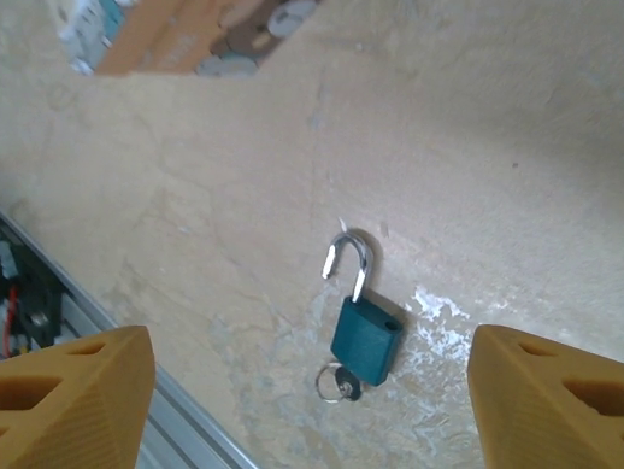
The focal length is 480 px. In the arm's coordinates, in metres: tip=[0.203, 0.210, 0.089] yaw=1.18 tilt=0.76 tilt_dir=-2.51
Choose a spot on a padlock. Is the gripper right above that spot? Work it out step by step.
Padlock: at (365, 330)
Where the gripper would land: (469, 260)
Error right in the image: about -0.034 m
Error up in the image: about -0.030 m
Image right, in the arm's axes = (cos(yaw), sin(yaw)) = (cos(1.18), sin(1.18)) = (0.381, 0.925)
Image up, in the arm's axes = (-sin(yaw), cos(yaw)) = (-0.925, 0.381)
Move = error right * image right + error up * image up = -0.034 * (0.381, 0.925) + (-0.030) * (-0.925, 0.381) = (0.015, -0.043) m
New position = tip + move = (0.203, 0.210) + (0.015, -0.043) = (0.218, 0.167) m
Length of the move = sqrt(0.015^2 + (-0.043)^2) = 0.046 m
Lined up (within 0.02 m)? 0.046 >= 0.02, so no
